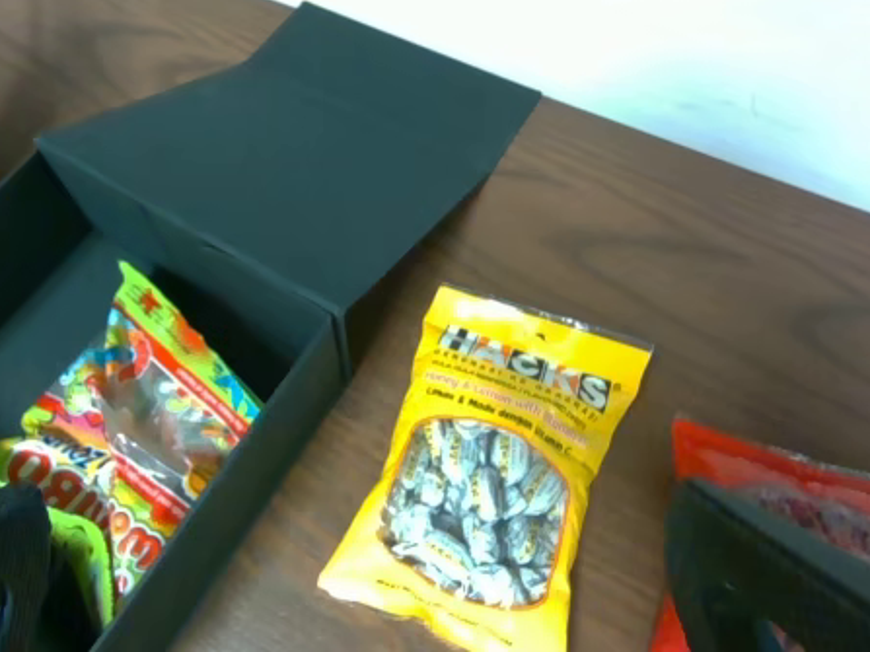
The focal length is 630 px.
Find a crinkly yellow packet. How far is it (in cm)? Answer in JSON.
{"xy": [458, 547], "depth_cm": 28.3}
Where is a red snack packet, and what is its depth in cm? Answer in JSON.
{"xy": [865, 512], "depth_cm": 27.2}
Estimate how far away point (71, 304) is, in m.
0.38
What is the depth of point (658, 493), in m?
0.31
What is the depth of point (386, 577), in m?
0.28
